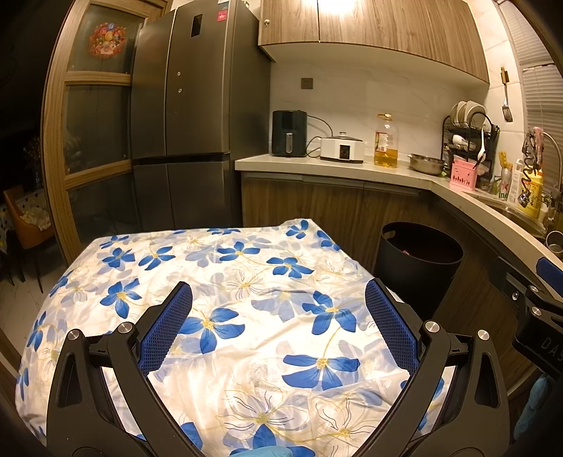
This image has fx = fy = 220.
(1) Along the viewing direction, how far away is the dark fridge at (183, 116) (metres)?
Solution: 0.902
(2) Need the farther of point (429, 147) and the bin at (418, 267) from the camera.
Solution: point (429, 147)
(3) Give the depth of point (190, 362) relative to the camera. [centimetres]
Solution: 22.6
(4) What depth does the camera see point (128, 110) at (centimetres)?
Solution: 105.6
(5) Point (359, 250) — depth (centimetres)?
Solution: 107.6
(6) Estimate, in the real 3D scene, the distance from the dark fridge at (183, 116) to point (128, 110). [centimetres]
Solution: 62.6
